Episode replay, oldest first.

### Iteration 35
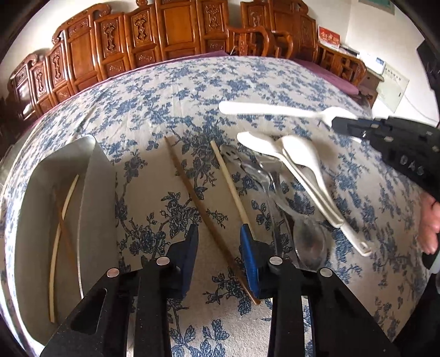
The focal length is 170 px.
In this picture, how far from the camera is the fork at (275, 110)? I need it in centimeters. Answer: 14.5 cm.
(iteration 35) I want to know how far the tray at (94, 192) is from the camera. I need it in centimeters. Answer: 11.1 cm.
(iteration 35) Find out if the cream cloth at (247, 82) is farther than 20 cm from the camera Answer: Yes.

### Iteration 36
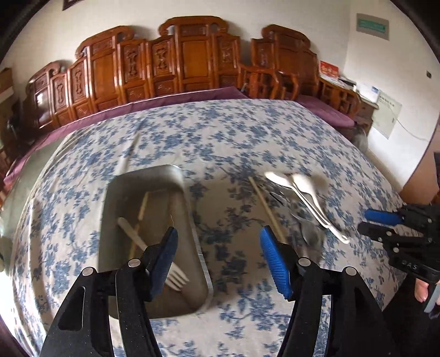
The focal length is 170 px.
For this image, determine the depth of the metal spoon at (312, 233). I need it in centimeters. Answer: 22.9 cm.

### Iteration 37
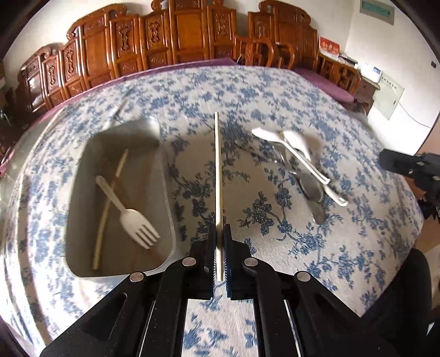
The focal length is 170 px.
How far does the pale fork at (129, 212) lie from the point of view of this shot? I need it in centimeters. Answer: 16.3 cm.
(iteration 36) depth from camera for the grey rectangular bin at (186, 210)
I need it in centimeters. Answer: 26.0 cm.
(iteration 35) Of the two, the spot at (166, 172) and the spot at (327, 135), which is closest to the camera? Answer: The spot at (166, 172).
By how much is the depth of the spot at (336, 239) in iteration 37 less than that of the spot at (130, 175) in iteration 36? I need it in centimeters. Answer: 6.6 cm.
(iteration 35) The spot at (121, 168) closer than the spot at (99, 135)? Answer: Yes.
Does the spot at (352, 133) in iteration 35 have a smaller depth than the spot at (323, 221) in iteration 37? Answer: Yes.
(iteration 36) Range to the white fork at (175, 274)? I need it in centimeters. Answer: 17.7 cm.
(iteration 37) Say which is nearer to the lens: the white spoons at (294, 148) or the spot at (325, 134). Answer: The white spoons at (294, 148).
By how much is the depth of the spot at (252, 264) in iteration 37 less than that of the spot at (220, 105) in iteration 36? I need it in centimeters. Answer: 50.0 cm.
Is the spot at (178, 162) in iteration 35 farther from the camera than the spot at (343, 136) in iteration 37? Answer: No.
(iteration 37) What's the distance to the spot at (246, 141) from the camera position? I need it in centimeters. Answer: 27.4 cm.
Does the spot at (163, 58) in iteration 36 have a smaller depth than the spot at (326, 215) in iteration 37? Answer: No.
